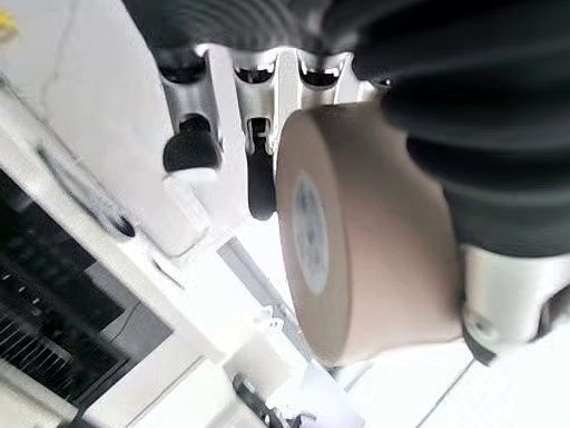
[request] Guess how far the surface at <345, 3> is from the lens. Report lengths in cm. Number only.
[reply] 6.3
[request] Estimate how far the surface at <149, 39> lies from the surface at <421, 184> in the physical scene. Report lengths in cm. Number only.
[reply] 8.1
[request] From the camera's point of view, which is nearer: the surface at <153, 358> or the surface at <399, 144>?
[reply] surface at <399, 144>
